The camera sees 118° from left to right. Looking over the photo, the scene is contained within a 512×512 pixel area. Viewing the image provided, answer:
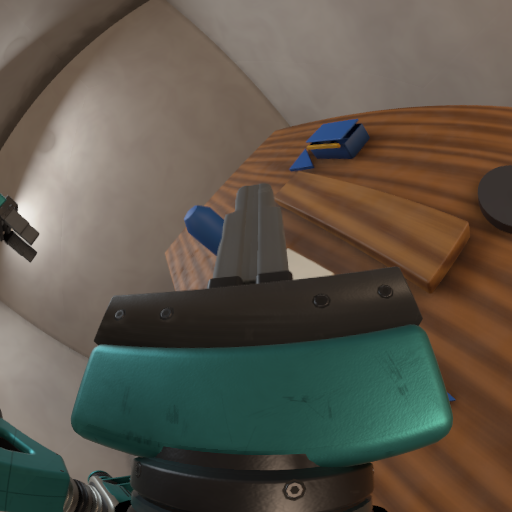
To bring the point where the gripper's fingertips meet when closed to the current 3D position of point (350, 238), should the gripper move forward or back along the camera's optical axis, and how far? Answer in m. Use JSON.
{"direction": "forward", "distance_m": 0.199}

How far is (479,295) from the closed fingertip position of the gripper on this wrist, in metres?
0.260

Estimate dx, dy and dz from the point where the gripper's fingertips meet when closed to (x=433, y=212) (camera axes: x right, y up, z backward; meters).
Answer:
(0.231, 0.025, -0.113)

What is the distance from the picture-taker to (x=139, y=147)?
185.9 centimetres

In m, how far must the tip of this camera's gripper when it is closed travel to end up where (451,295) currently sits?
0.245

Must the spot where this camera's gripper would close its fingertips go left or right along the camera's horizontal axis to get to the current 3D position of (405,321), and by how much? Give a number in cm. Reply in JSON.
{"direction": "right", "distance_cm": 3.5}

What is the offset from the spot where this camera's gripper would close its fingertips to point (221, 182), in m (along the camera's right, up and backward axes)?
(-0.330, 0.669, -2.131)

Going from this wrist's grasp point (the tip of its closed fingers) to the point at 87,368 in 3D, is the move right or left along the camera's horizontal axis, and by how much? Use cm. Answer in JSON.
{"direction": "left", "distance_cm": 5.0}

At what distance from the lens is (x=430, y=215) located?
0.265 metres

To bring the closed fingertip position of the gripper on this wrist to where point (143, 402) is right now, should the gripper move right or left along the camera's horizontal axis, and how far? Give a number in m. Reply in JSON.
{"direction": "left", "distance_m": 0.027}

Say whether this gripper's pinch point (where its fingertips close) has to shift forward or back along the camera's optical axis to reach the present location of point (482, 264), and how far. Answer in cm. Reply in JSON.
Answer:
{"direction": "forward", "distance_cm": 5.5}

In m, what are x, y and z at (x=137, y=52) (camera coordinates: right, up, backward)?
(-1.066, 1.830, -1.517)

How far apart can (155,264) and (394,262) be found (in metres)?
2.287

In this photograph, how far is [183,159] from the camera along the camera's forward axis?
206.2cm

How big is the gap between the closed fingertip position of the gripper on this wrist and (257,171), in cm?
78.9

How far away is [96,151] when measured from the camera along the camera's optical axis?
170.1cm

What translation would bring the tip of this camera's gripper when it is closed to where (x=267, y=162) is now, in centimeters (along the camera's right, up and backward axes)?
(4.2, 31.6, -72.7)

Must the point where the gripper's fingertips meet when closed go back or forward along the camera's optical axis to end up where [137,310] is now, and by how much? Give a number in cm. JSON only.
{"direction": "back", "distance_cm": 8.1}

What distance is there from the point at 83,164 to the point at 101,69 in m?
0.894

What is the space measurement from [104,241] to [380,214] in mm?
2273
